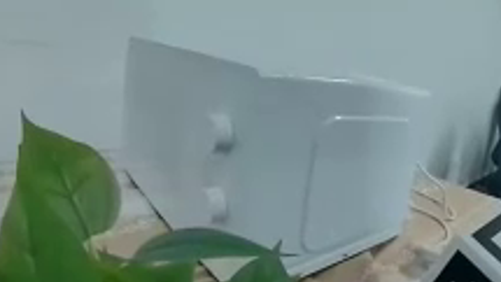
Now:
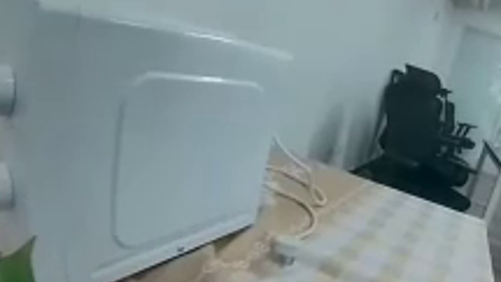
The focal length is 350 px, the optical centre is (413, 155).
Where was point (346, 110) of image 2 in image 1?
[458, 129]
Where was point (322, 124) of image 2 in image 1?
[437, 144]
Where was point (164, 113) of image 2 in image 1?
[343, 147]
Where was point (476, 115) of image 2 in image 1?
out of view
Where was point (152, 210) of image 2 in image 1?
[330, 223]
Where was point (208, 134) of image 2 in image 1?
[372, 161]
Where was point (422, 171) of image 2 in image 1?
out of view
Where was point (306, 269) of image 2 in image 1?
hidden
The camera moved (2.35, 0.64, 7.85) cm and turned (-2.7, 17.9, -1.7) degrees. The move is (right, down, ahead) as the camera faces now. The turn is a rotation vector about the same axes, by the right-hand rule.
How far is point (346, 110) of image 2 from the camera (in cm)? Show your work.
Match in image 1: (458, 129)
Lens distortion: small
Corrected for the turn = (458, 129) rotated by (2.7, -17.9, 1.7) degrees = (349, 112)
Parallax in x = 349 − 346 = 3 px, too small to triangulate
Depth ≈ 271.7 cm
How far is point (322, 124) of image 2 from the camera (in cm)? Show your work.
Match in image 1: (437, 144)
Lens distortion: small
Corrected for the turn = (437, 144) rotated by (2.7, -17.9, 1.7) degrees = (326, 126)
Parallax in x = 326 − 322 = 4 px, too small to triangulate
Depth ≈ 239.3 cm
